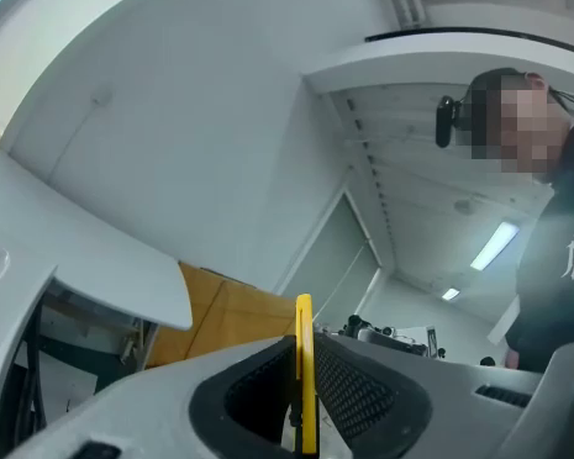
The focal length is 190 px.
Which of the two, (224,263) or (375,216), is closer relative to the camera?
(224,263)

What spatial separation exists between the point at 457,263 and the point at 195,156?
4.034m

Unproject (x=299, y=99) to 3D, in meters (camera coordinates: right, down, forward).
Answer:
(0.096, -1.127, 1.440)

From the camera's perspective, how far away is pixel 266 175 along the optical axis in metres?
1.481

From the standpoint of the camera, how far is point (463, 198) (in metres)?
1.655

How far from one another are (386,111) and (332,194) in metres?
1.045

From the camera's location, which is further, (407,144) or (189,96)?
(407,144)

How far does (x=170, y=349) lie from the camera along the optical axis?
41.34 inches

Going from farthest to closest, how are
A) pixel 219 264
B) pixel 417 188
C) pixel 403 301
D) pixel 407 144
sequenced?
1. pixel 403 301
2. pixel 417 188
3. pixel 407 144
4. pixel 219 264

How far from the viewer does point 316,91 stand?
4.758ft

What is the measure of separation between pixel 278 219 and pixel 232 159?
66.9cm

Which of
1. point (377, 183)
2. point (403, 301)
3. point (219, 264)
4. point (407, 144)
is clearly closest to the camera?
point (219, 264)

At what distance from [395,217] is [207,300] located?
9.837 feet

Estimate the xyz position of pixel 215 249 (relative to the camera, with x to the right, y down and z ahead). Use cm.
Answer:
(-54.7, 15.2, 137.2)

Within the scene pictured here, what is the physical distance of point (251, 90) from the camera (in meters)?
1.166

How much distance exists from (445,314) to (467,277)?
1.522 m

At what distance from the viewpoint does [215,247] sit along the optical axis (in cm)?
136.8

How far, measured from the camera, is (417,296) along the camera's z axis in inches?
154.57

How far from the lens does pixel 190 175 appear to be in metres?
1.109

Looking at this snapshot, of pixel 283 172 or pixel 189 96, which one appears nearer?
pixel 189 96

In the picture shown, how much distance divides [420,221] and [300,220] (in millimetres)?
2017

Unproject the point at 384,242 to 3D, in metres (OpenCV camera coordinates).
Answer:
(2.009, 0.251, 3.547)

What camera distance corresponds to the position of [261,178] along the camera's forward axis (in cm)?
146.0
